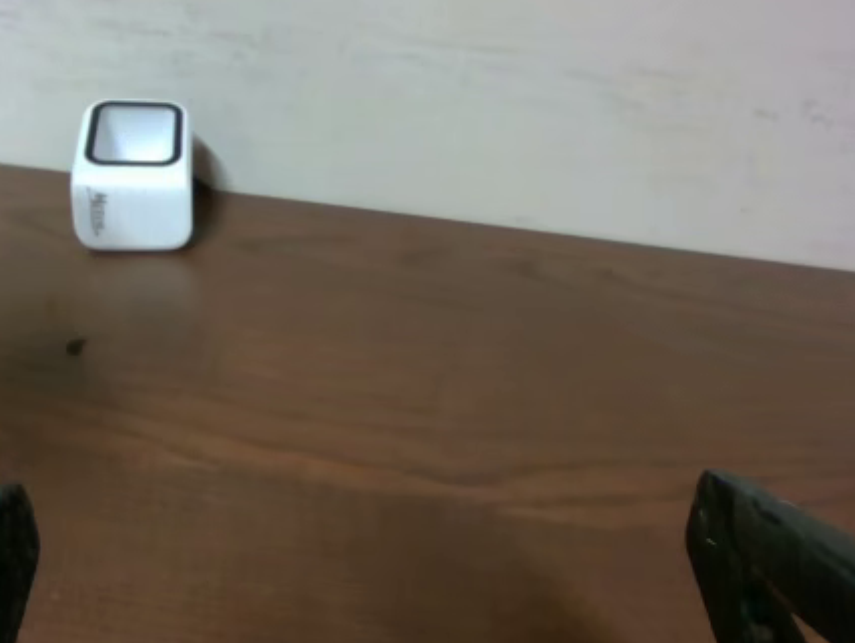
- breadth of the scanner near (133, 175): 8.6 centimeters
